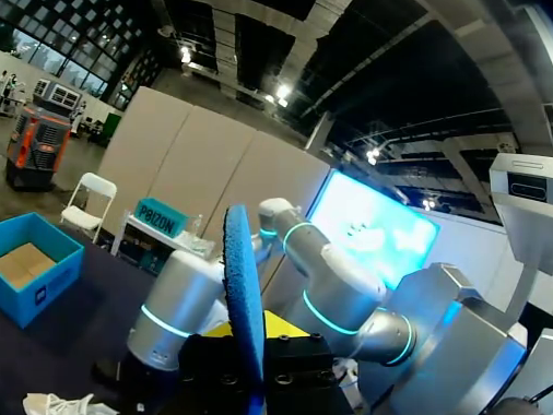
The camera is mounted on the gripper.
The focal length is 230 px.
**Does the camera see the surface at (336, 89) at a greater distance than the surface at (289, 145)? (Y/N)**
Y

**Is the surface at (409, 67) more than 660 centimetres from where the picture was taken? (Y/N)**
N

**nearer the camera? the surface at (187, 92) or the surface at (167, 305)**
surface at (167, 305)

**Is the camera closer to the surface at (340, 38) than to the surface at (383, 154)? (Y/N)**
Y

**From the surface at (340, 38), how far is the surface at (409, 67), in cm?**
134

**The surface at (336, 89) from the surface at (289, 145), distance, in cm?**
377

